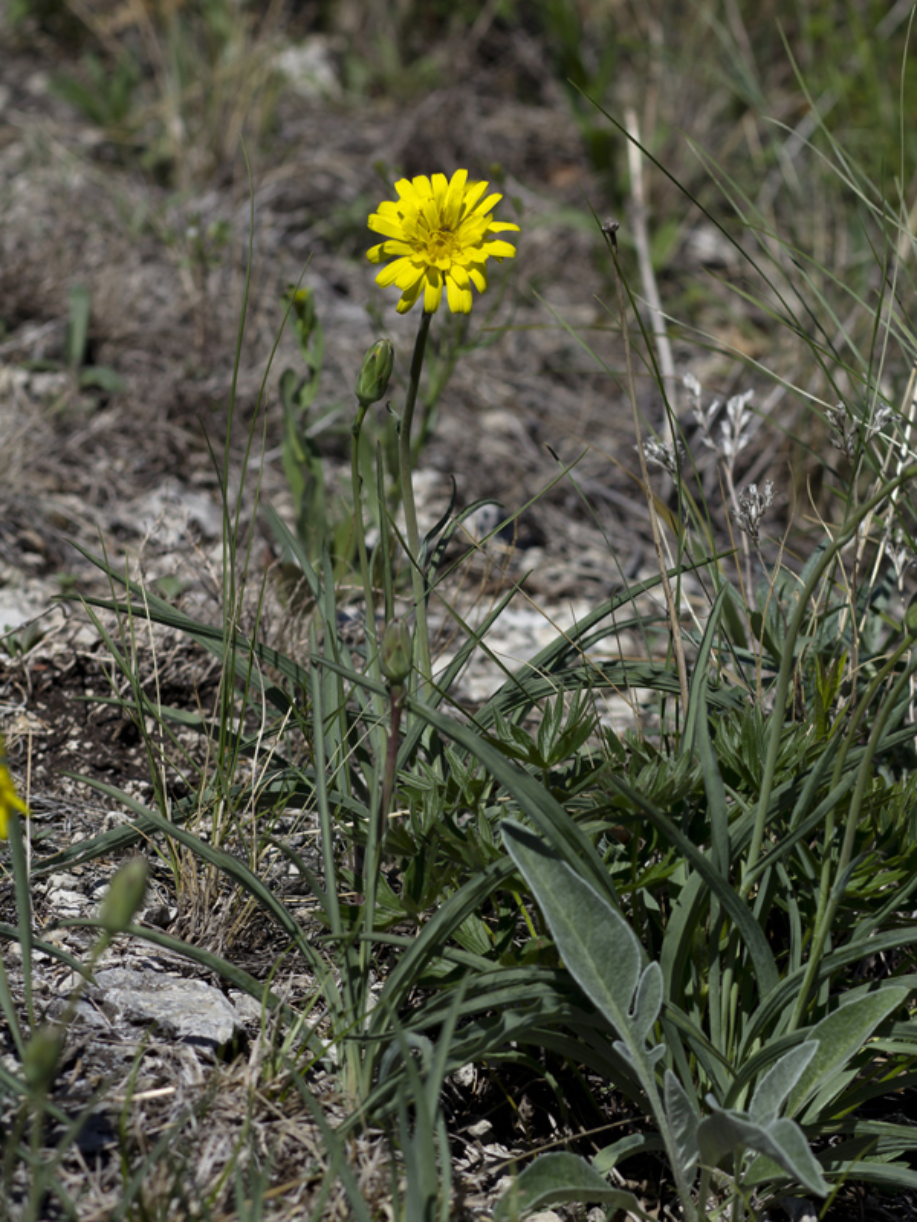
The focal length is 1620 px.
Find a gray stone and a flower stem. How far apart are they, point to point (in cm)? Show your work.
Gray stone: pixel (168, 1005), depth ≈ 44.5 cm
Flower stem: pixel (413, 510), depth ≈ 48.3 cm
Offset in the image plane ≈ 15.4 cm
Depth offset = 48.3 - 44.5 = 3.8 cm
Distance = √(offset in the image plane² + depth offset²) = √(15.4² + 3.8²) = 15.9 cm
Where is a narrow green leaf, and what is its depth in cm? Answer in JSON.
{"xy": [714, 885], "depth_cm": 41.4}
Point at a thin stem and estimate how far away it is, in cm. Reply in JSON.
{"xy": [650, 489], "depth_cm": 47.1}
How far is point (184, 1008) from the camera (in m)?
0.44
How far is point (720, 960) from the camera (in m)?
0.45
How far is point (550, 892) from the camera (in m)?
0.41
